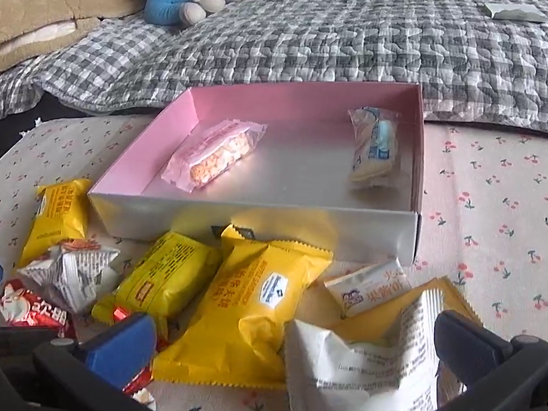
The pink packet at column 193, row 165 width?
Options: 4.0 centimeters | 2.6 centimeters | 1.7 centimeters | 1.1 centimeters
4.0 centimeters
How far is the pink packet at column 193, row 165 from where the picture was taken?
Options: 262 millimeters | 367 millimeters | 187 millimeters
367 millimeters
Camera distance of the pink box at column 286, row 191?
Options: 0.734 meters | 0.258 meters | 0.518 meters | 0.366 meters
0.366 meters
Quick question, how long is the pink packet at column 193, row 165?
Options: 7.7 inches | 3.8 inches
3.8 inches
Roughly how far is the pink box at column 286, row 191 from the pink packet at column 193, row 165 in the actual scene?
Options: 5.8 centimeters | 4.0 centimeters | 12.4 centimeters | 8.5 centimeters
8.5 centimeters
